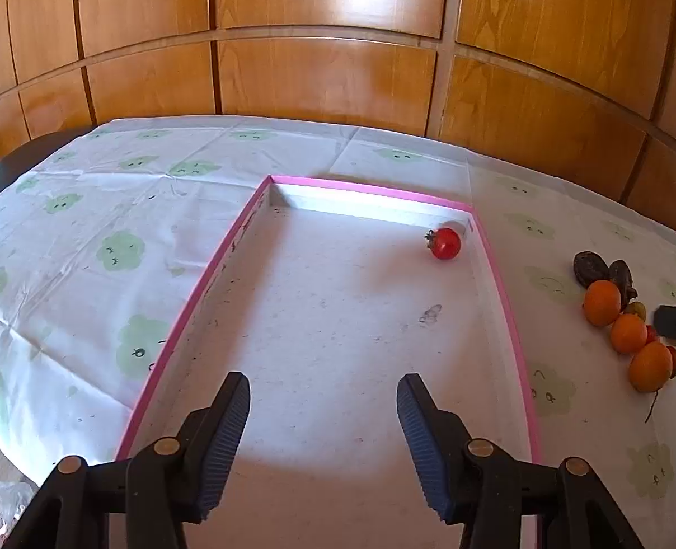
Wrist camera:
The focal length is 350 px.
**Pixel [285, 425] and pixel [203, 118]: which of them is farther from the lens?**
pixel [203, 118]

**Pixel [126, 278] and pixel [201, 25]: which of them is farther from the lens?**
pixel [201, 25]

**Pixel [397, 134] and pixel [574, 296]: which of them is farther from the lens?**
pixel [397, 134]

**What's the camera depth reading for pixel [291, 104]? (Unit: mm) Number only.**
528

